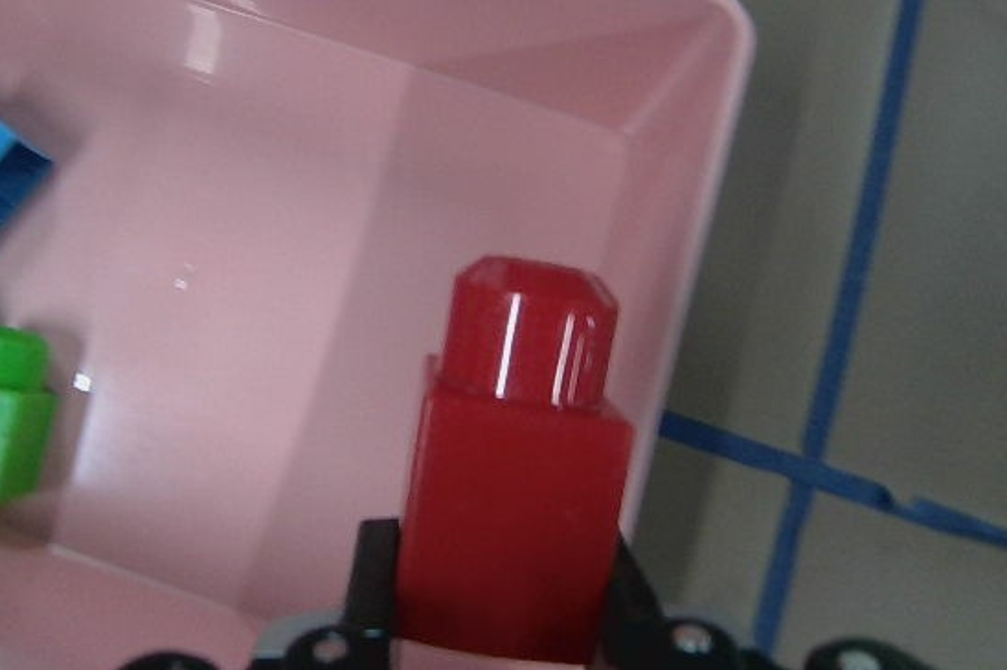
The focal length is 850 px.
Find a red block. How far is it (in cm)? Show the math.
Location: (511, 522)
Edge pixels: (490, 655), (554, 267)
Apparent span = √((554 − 490)² + (655 − 267)²) = 393 px
Actual span ≈ 6.0 cm
Depth = focal length × actual span ÷ apparent span = 850 × 6.0 ÷ 393 = 13.0 cm
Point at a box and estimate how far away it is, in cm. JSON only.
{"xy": [311, 89], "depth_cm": 34.6}
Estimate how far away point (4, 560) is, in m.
0.29
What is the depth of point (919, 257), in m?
0.34
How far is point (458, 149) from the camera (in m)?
0.34
